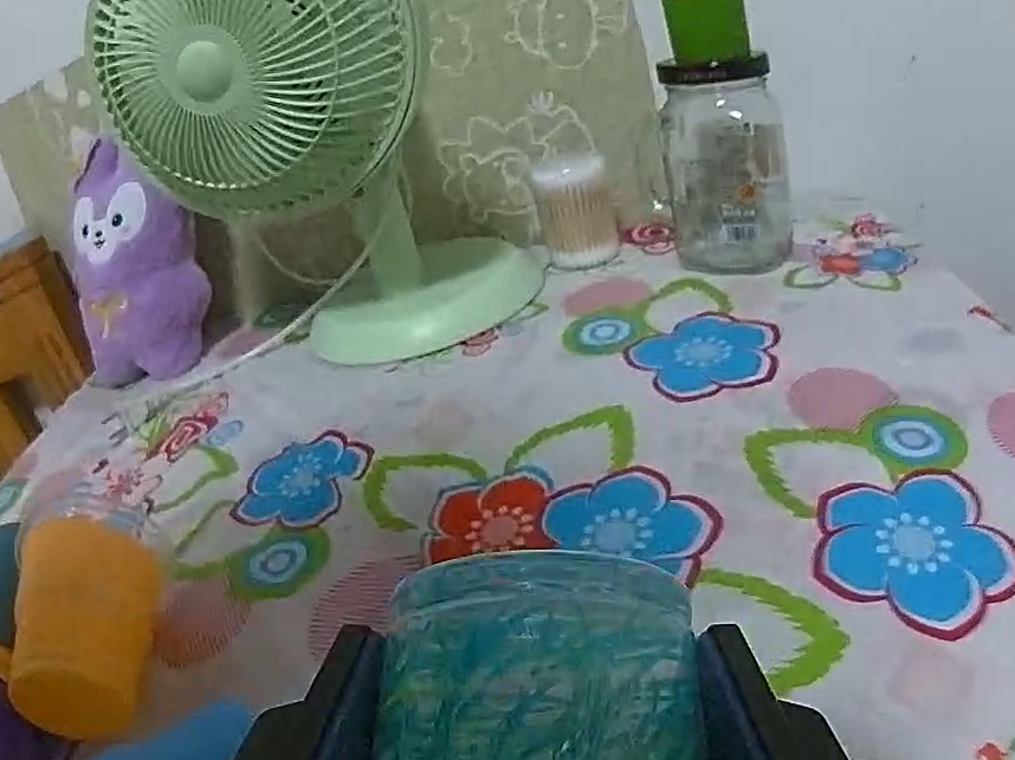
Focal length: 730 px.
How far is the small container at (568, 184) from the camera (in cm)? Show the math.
Actual span ≈ 5.4 cm
Edges: (539, 218), (611, 202)
Span in pixels = √((611 - 539)² + (218 - 202)²) = 74 px
Distance = focal length · actual span / span in pixels = 730 · 5.4 / 74 = 53.3 cm
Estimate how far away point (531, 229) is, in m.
0.591
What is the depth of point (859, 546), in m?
0.246
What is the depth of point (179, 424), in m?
0.462
